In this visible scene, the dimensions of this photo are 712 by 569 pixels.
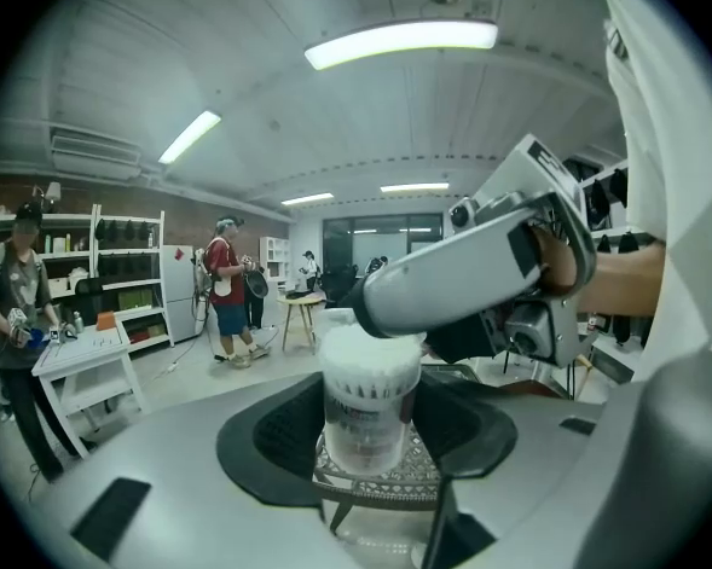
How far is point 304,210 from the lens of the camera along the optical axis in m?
5.303

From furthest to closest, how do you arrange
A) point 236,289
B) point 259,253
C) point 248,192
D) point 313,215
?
point 313,215
point 259,253
point 248,192
point 236,289

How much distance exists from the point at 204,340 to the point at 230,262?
5.793 feet

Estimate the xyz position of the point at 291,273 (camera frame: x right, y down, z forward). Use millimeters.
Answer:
(-2018, -343, 5604)

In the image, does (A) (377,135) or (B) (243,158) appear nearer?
(A) (377,135)

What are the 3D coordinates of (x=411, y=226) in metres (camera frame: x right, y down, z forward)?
(1.527, -1.611, 4.781)

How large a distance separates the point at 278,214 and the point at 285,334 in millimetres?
3727

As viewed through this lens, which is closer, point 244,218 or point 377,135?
point 377,135

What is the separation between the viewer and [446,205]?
4.321 metres

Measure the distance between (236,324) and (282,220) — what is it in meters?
4.018

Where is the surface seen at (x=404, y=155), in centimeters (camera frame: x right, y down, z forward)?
(75.1, -206.8, 249.6)

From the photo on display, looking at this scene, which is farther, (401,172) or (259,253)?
(259,253)

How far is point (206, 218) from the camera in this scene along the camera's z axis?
3033 mm

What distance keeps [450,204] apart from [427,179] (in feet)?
4.775

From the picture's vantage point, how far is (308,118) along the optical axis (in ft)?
5.620

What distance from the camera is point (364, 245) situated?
515.3 centimetres

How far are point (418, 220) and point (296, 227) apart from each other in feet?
11.912

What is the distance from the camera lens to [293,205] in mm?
4988

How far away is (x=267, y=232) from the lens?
15.664 feet

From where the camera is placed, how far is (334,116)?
1.699 meters

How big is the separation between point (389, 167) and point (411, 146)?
547mm

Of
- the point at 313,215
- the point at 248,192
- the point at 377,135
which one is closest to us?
the point at 377,135

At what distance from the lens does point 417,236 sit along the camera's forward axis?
15.665 ft
